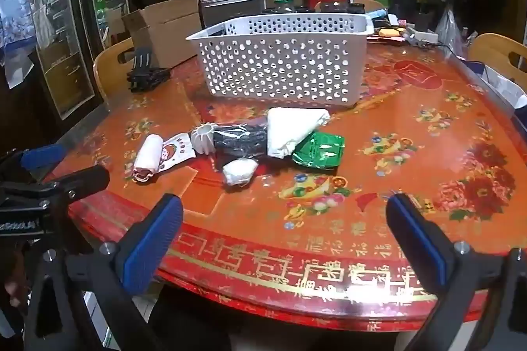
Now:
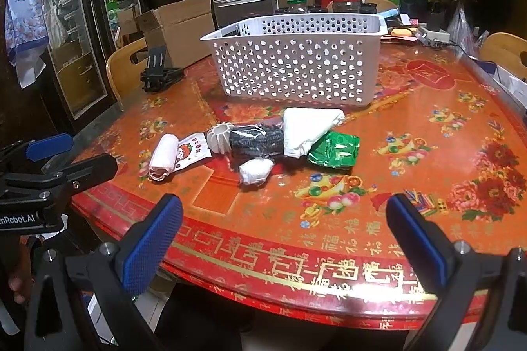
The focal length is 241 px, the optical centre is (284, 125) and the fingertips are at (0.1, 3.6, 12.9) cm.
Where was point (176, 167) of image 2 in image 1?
[160, 168]
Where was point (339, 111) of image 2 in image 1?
[325, 111]
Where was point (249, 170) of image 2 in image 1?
[232, 170]
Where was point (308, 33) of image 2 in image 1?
[294, 33]
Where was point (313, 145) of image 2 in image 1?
[297, 146]
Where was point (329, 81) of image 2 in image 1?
[315, 81]
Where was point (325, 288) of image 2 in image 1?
[310, 290]
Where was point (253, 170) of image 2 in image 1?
[237, 170]
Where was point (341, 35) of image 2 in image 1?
[327, 34]
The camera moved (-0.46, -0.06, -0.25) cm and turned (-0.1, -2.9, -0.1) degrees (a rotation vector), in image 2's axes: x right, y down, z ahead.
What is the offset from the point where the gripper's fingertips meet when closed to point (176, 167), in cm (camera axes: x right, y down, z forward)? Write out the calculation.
In image 1: (160, 168)
Lens distortion: too large to triangulate
Estimated depth ≈ 29.0 cm
Right of the camera ≈ -14.1 cm
Down from the camera ≈ 5.6 cm
Offset = (right, down, depth) - fingertips = (-14.1, 5.6, 29.0) - (0.1, 3.6, 12.9) = (-14.2, 2.0, 16.1) cm
Is that point where the fingertips would close? no
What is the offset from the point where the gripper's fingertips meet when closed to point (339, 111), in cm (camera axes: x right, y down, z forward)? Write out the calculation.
In image 1: (325, 111)
Lens distortion: small
With the camera's turn undone = (325, 111) rotated by (0.1, 2.9, 0.1) degrees = (338, 111)
Shift in x = 338 - 339 = -1 px, too small to triangulate
Estimated depth ≈ 30.4 cm
Right of the camera ≈ 7.2 cm
Down from the camera ≈ -1.8 cm
Offset = (right, down, depth) - fingertips = (7.2, -1.8, 30.4) - (0.1, 3.6, 12.9) = (7.1, -5.4, 17.5) cm
Is that point where the fingertips would close? no
